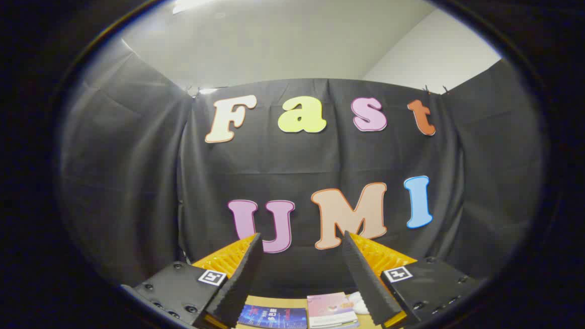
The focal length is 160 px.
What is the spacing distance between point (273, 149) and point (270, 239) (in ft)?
1.605

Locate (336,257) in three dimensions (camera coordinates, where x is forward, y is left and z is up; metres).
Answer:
(0.598, -0.184, -0.467)

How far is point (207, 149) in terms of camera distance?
0.877 m

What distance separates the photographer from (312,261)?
0.606 m

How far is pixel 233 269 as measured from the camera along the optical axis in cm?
7.7

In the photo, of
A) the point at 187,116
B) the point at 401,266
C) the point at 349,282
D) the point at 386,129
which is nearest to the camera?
the point at 401,266

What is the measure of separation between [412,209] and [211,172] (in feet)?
3.472

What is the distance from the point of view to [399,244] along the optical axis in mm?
576

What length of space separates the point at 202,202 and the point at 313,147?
2.197ft

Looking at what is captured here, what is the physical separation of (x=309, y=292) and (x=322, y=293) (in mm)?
63

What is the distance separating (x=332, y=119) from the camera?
2.664 feet

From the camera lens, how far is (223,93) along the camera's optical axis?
1039mm

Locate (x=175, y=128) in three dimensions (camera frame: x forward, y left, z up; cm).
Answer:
(90.4, 81.5, 29.3)

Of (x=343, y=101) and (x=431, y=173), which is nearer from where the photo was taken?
(x=431, y=173)

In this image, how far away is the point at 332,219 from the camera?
649mm

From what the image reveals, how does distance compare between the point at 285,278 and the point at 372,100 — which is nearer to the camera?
the point at 285,278

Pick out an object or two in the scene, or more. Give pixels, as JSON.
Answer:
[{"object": "dark blue booklet", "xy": [273, 317]}]

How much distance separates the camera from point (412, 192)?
640mm
